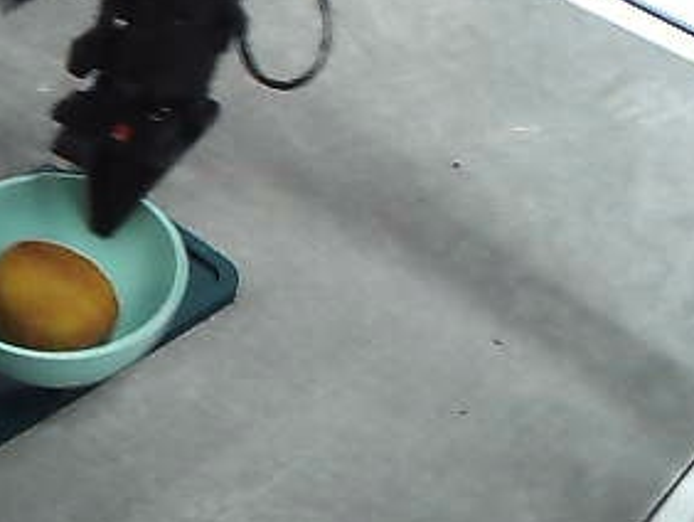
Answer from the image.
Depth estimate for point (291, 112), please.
approx. 85.7 cm
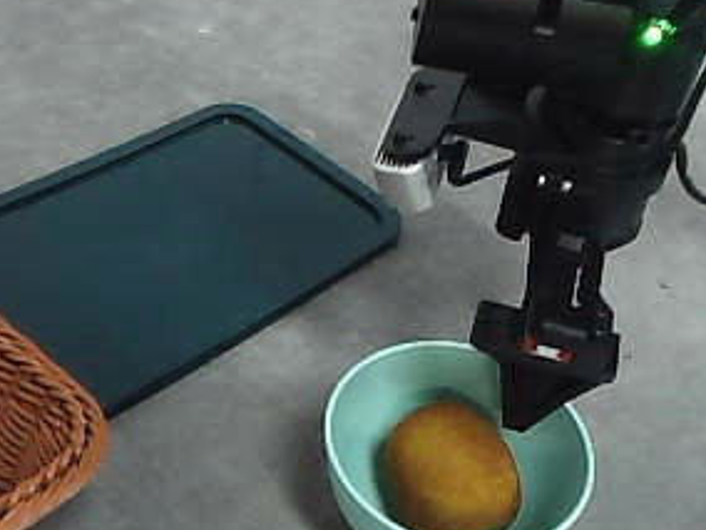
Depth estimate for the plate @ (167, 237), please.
approx. 63.8 cm
